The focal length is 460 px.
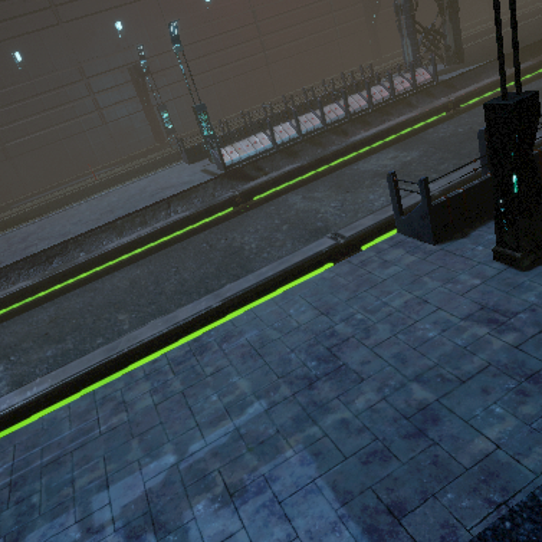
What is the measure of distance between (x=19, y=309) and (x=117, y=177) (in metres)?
11.3

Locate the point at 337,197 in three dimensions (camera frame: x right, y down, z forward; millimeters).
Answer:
(2137, -2421, 14905)

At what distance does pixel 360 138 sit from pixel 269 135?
3641 mm

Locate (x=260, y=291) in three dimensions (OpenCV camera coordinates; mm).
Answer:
(-230, 415, 10165)

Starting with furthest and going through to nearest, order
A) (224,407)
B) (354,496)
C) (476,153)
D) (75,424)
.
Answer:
(476,153) > (75,424) > (224,407) > (354,496)

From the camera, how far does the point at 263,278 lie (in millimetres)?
9964

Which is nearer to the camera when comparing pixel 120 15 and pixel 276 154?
pixel 276 154

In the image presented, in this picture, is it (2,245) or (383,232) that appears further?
(2,245)

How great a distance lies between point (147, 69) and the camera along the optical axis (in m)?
25.2

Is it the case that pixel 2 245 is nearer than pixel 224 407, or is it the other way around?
pixel 224 407

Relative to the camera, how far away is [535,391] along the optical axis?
5101mm

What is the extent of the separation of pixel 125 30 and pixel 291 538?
1191 inches

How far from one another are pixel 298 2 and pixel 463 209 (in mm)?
28778

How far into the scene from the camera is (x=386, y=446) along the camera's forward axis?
16.6ft

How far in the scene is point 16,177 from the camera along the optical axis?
27542mm

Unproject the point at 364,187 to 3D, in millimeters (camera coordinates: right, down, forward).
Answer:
(3035, -2758, 14967)

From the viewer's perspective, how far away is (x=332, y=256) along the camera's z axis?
421 inches

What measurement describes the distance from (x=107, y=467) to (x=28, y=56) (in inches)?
1089

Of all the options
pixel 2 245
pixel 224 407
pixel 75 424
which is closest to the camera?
pixel 224 407

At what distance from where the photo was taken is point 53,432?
22.6 ft

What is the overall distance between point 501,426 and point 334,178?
12.7 metres

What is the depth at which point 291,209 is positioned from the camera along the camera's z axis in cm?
1523

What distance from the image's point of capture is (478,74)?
21.1 meters
